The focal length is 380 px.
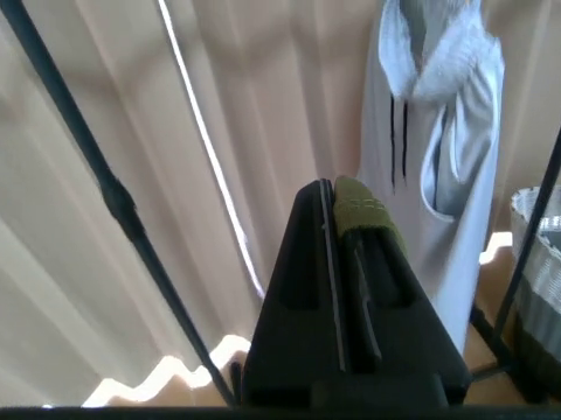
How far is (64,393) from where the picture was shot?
1.115m

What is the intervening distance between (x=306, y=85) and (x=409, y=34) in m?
0.253

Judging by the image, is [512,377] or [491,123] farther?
[512,377]

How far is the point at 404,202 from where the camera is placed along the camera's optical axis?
22.55 inches

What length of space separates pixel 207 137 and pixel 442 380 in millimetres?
694

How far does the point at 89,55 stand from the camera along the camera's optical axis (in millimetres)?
624

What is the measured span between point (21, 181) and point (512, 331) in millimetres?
1190

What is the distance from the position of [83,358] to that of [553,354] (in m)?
1.189

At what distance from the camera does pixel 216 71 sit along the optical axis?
25.53 inches

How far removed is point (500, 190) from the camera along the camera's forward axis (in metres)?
1.088

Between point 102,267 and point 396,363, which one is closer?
point 396,363

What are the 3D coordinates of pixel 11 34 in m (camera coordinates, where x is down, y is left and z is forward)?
(-0.239, 0.363, 0.537)

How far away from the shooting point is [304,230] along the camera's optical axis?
10.8cm

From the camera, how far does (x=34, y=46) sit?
37.9 cm

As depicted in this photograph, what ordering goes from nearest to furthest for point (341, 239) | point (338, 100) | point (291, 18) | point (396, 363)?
1. point (396, 363)
2. point (341, 239)
3. point (291, 18)
4. point (338, 100)

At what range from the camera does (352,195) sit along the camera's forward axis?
11.9cm

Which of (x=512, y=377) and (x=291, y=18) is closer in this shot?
(x=291, y=18)

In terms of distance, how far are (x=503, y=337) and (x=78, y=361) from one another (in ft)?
3.878

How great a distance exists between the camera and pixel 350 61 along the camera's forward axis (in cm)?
73.8

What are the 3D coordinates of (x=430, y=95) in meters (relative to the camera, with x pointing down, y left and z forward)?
(-0.114, -0.150, 0.366)

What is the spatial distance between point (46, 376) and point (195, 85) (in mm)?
903

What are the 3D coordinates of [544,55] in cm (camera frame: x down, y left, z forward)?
(-35.7, -60.7, 82.7)

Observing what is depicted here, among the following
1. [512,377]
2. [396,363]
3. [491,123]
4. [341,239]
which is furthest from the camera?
[512,377]
